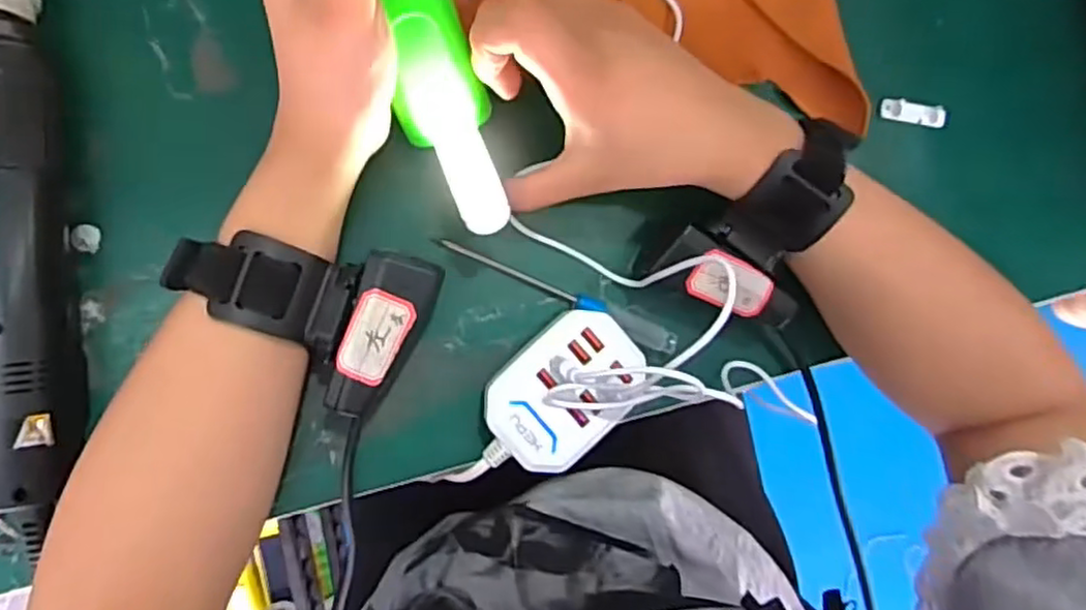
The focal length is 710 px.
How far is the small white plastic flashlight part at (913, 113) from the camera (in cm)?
38.1
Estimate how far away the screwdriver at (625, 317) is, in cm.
34.3
